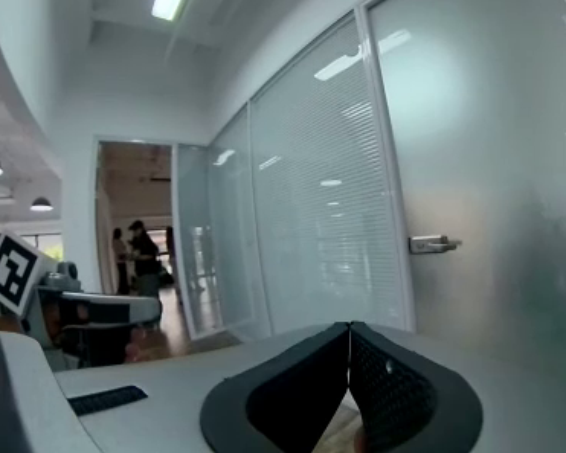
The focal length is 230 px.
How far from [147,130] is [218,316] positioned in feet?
7.540

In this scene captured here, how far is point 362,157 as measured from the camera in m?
0.997

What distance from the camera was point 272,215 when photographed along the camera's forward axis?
5.516 ft

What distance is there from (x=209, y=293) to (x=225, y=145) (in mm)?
1694

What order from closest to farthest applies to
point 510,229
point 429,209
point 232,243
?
point 510,229, point 429,209, point 232,243

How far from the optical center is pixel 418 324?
845 millimetres

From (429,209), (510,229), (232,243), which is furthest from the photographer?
(232,243)

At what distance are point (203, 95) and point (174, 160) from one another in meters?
0.946

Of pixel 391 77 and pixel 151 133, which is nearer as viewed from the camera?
pixel 391 77

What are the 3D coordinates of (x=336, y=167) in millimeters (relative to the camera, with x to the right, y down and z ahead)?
(268, -308, 1139)

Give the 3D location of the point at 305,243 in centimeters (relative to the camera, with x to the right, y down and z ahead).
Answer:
(13.6, 10.3, 140.2)

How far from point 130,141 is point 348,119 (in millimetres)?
2419

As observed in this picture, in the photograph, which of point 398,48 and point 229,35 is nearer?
point 398,48

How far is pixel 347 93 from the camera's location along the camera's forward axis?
103.5cm

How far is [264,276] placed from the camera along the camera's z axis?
1863 millimetres

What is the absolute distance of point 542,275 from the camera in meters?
0.438

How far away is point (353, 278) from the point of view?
1.120 metres

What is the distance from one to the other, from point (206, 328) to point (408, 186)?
108.39 inches

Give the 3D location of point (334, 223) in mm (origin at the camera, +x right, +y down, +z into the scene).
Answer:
(269, -15, 1188)

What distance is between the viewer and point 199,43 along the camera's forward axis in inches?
100.58

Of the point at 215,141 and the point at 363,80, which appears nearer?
the point at 363,80

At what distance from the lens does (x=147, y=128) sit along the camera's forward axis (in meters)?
2.429

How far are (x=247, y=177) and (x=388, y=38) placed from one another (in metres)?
1.451
